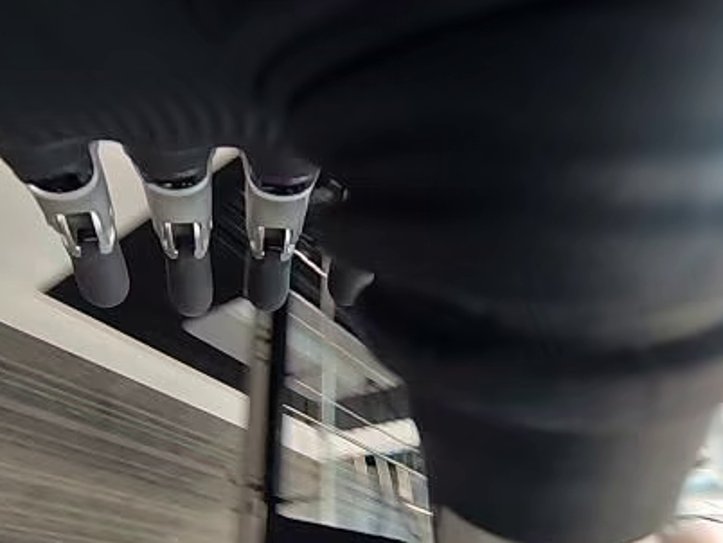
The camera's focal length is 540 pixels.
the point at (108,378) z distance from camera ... 32in
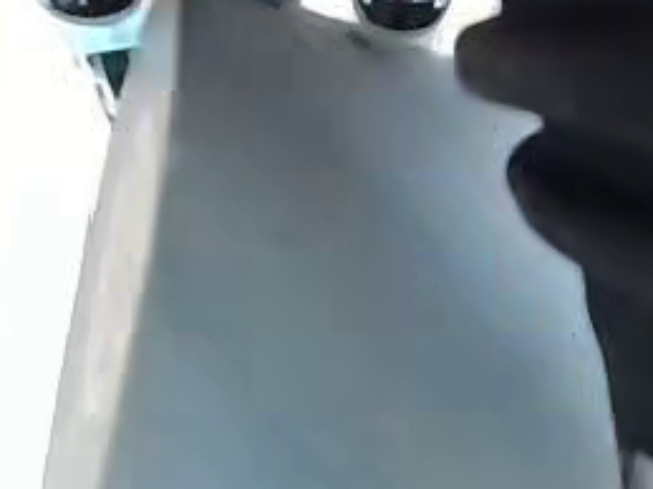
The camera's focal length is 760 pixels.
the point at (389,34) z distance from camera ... 4in
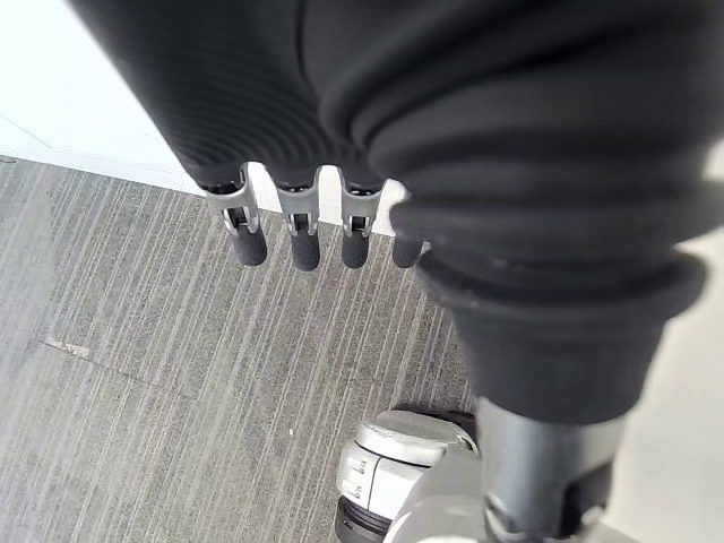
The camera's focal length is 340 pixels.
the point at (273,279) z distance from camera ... 23in
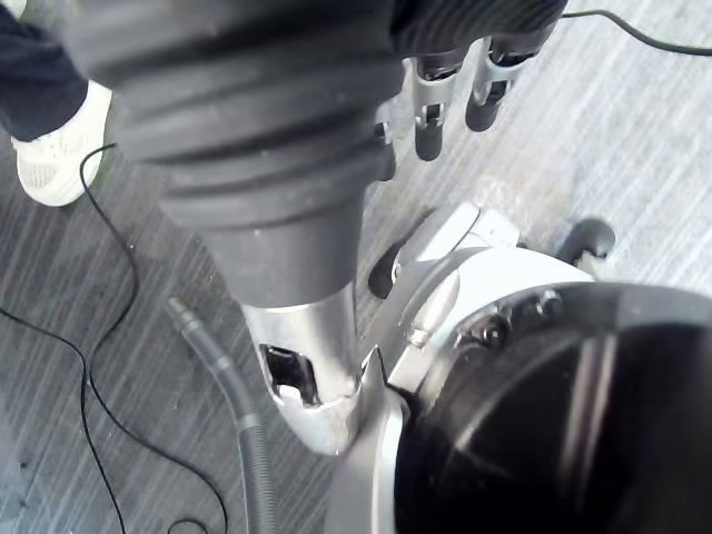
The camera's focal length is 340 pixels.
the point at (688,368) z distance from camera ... 3in
